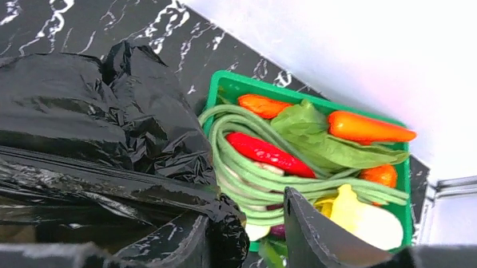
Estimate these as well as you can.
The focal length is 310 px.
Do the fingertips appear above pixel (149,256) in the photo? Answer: Yes.
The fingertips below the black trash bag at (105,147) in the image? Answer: Yes.
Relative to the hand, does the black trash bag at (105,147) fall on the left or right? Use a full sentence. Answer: For alignment with the black trash bag at (105,147), the direction of travel is left.
